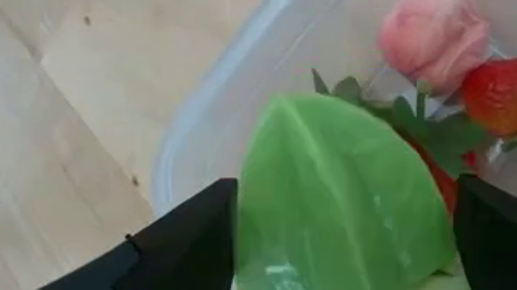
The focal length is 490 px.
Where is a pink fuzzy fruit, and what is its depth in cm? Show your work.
Location: (435, 32)
Edges: (401, 71), (470, 3)
Size in pixels = √((470 - 401)² + (71 - 3)²) = 97 px
Real size ≈ 2.9 cm
Depth = focal length · real size / size in pixels = 490 · 2.9 / 97 = 14.6 cm
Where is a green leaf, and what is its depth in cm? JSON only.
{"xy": [344, 223], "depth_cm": 9.1}
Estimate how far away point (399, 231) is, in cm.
9.5
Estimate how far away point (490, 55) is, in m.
0.154
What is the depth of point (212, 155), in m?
0.201
